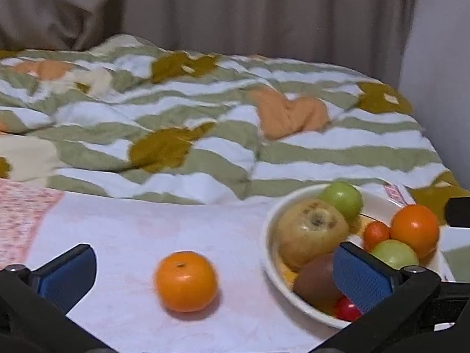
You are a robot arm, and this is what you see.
A tight bounding box around the small orange fruit at (186, 286) must grow to also include the green fruit at (341, 195). Which side edge has to be pushed outward, the right or left one?
Options: left | right
Answer:
right
Viewed upside down, would the green fruit at (341, 195) look higher in the photo than the small orange fruit at (186, 286)?
Options: yes | no
Answer:
no
With a gradient filter shading the upper part of the frame, which of the green fruit at (341, 195) or the small orange fruit at (186, 286) receives heavier shading?
Options: the small orange fruit | the green fruit
Answer:
the green fruit
If the green fruit at (341, 195) is towed to the left on screen, is it being pulled toward the small orange fruit at (186, 286)?
Options: no | yes
Answer:
yes
Would taping a card over the right half of the image leave the white plate at (378, 206) mostly uncovered?
Options: no | yes
Answer:
no
Is there more horizontal room between the white plate at (378, 206) and the right edge of the photo than between it and the left edge?
Options: no | yes
Answer:
no
